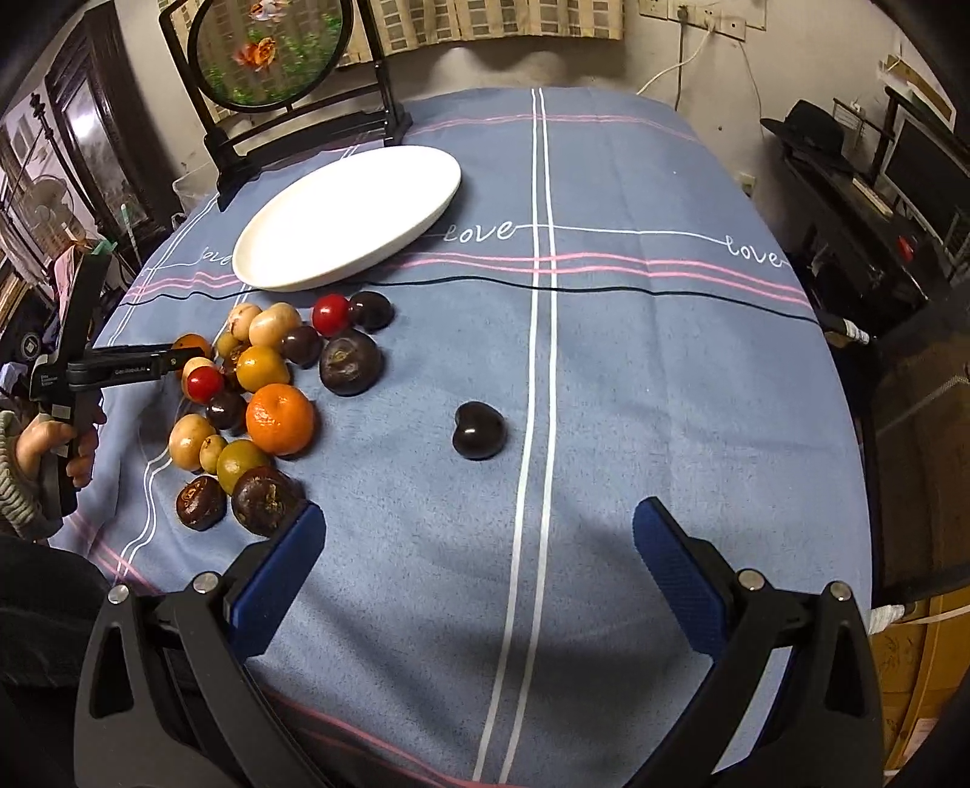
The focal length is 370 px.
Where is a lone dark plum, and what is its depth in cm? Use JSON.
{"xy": [478, 430], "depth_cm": 19.6}
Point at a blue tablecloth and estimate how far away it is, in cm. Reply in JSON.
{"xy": [667, 363], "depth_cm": 20.8}
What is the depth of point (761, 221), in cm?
27.6
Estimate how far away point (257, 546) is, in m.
0.078
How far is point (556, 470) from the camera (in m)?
0.192
